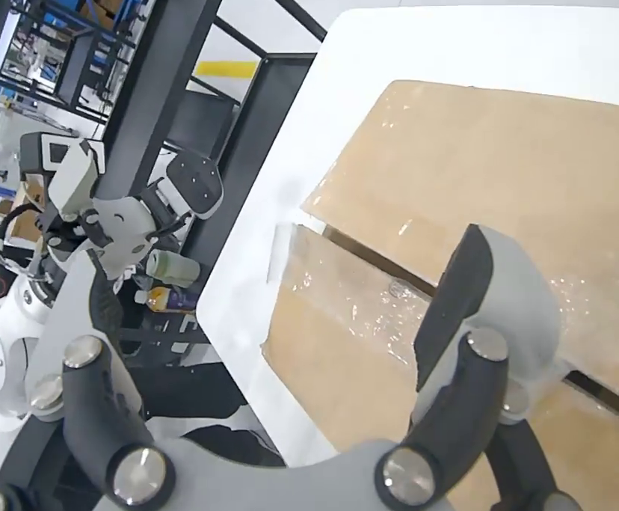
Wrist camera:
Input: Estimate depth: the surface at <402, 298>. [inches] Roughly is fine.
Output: Approximately 9 inches.
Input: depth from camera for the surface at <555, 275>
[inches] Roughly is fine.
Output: It's roughly 7 inches from the lens.
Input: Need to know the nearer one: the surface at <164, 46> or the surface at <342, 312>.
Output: Looks like the surface at <342, 312>.
